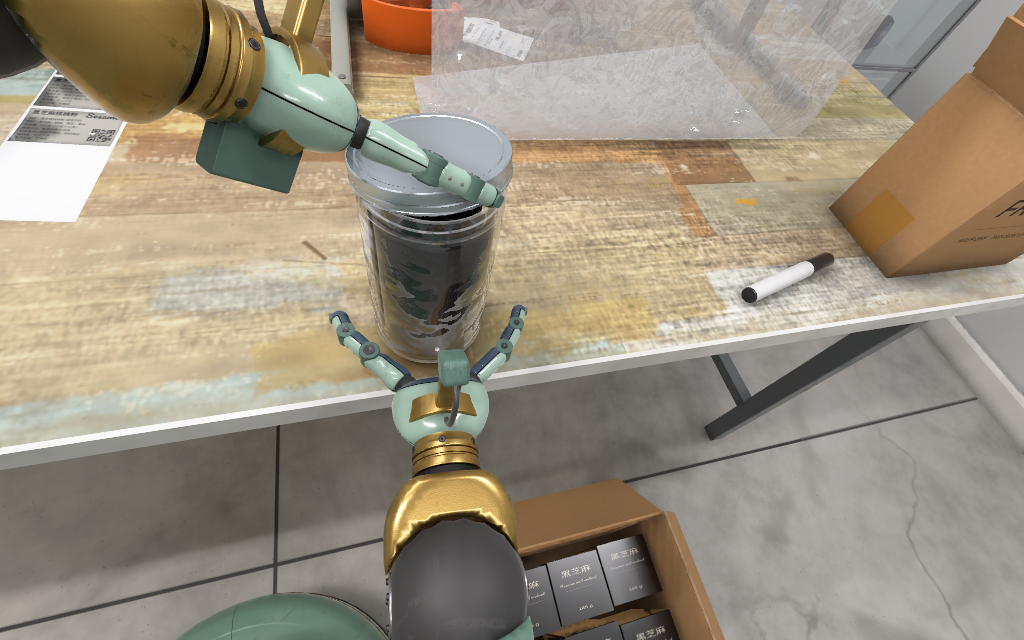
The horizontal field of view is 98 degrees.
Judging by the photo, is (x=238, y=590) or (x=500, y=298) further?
(x=238, y=590)

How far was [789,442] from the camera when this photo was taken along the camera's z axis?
49.31 inches

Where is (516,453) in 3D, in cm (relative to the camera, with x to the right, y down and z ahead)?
(1.1, 33.0, 110.4)

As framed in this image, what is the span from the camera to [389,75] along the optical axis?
56.4 centimetres

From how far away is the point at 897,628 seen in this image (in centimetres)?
103.7

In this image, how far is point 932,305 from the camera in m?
0.505

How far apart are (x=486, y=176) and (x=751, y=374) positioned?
1372mm

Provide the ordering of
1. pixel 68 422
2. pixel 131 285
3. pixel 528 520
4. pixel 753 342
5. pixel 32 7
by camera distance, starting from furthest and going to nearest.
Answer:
pixel 528 520 → pixel 753 342 → pixel 131 285 → pixel 68 422 → pixel 32 7

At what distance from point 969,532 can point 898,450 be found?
0.239 meters

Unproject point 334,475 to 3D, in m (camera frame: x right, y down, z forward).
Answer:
(-0.400, 0.350, 1.007)

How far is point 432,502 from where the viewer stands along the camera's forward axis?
222 millimetres

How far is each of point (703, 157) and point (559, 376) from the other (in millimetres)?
386

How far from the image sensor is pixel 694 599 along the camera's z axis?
2.447 feet

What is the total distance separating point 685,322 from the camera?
1.409 feet

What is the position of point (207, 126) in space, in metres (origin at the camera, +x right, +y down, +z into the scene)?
(-0.113, -0.072, 0.165)

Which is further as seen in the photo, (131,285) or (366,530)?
(366,530)

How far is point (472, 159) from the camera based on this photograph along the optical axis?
0.237 m

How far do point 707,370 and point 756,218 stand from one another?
2.938 feet

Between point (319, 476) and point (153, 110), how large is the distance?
1.017 metres

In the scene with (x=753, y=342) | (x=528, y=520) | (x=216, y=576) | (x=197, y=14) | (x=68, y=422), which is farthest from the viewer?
(x=216, y=576)

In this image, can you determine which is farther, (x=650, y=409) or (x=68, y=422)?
(x=650, y=409)

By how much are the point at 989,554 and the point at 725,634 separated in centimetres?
82.0

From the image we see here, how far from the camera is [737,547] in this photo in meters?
1.073
